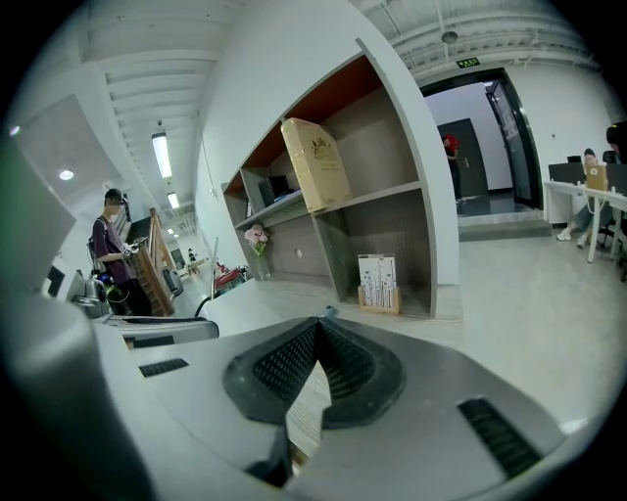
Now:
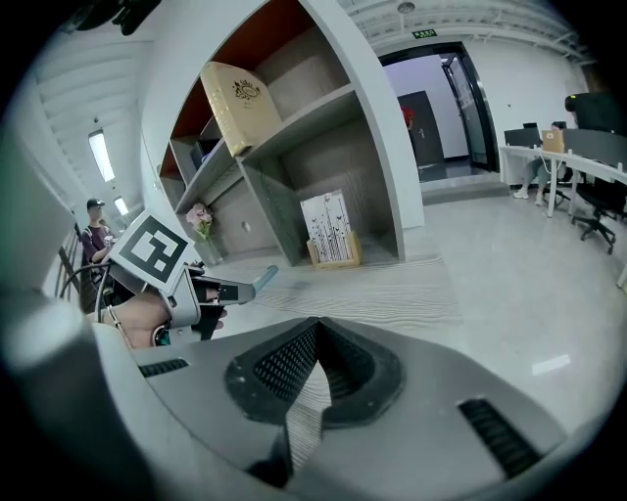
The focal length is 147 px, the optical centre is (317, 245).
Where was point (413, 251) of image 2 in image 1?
[443, 311]
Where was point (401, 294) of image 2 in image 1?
hidden
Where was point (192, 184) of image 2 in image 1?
[259, 214]
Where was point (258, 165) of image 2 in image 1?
[325, 218]
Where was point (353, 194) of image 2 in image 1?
[400, 248]
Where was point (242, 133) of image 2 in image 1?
[320, 197]
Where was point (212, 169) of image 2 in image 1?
[280, 207]
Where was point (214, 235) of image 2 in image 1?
[266, 253]
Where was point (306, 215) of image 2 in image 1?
[361, 266]
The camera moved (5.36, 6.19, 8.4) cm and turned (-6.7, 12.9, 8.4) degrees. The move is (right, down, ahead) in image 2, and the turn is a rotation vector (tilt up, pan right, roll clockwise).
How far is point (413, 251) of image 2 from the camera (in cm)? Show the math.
Same point in image 1: (443, 311)
Lens distortion: too large to triangulate
Estimated depth ≈ 24.2 cm
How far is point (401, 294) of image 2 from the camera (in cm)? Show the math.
Same point in image 1: hidden, so can't triangulate
Estimated depth ≈ 18.1 cm
